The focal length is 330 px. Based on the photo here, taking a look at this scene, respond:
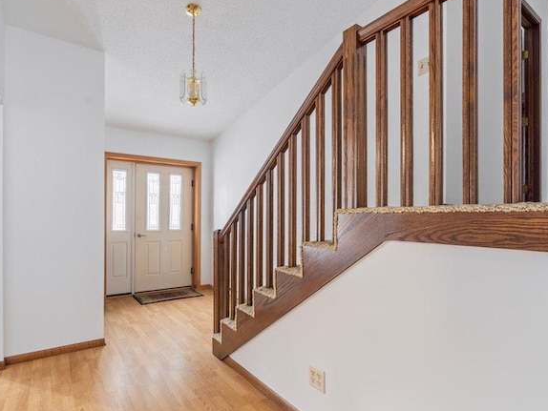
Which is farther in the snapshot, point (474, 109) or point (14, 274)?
point (14, 274)

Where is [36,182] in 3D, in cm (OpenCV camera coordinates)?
(-187, -18, 251)

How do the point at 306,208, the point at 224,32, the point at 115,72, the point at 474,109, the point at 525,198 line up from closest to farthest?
the point at 474,109
the point at 306,208
the point at 525,198
the point at 224,32
the point at 115,72

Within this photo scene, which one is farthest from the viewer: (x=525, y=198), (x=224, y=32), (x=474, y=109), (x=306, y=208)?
(x=224, y=32)

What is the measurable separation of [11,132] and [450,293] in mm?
3016

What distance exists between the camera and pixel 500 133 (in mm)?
2092

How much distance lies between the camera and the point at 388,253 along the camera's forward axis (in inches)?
51.2

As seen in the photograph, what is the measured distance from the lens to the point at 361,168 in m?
1.42

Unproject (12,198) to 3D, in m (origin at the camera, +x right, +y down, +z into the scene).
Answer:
(-1.98, -0.05, 2.40)

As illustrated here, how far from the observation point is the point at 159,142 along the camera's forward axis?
493 centimetres

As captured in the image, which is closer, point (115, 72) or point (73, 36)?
point (73, 36)

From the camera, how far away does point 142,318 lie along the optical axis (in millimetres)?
3560

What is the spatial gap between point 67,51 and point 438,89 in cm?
289

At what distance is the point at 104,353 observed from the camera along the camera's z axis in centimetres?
261

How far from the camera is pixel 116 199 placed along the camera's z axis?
4675mm

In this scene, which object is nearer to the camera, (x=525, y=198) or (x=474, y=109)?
(x=474, y=109)

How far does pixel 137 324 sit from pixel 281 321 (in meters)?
2.16

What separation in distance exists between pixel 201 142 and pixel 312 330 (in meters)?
4.24

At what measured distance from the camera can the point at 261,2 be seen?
2254 millimetres

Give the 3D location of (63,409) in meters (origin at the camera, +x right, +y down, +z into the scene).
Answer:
(-1.25, 1.21, 1.85)

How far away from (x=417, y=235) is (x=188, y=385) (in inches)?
72.3

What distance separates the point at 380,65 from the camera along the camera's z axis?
135 cm

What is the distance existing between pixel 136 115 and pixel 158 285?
2.54 metres
